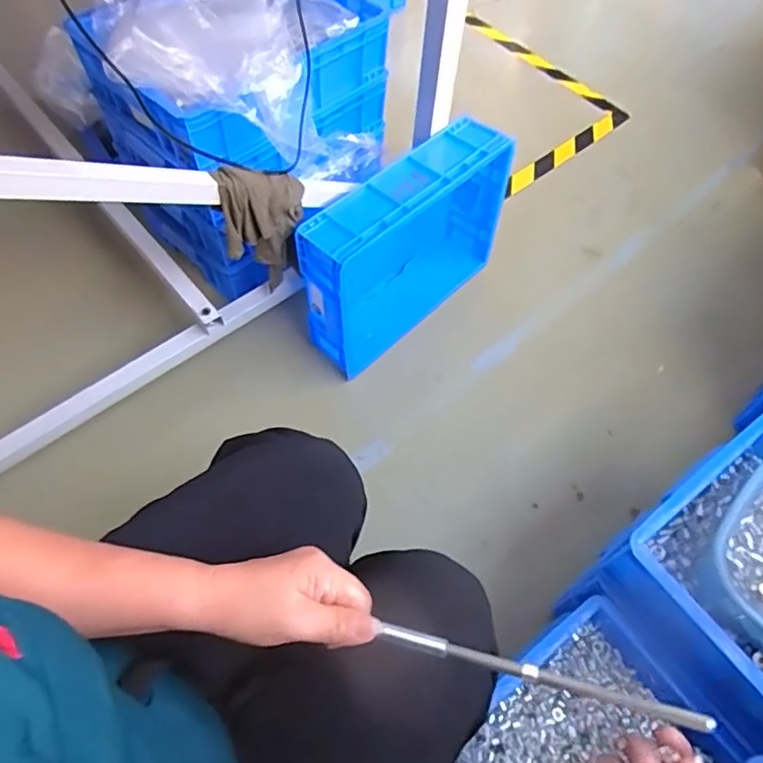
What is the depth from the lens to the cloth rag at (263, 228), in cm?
88.4
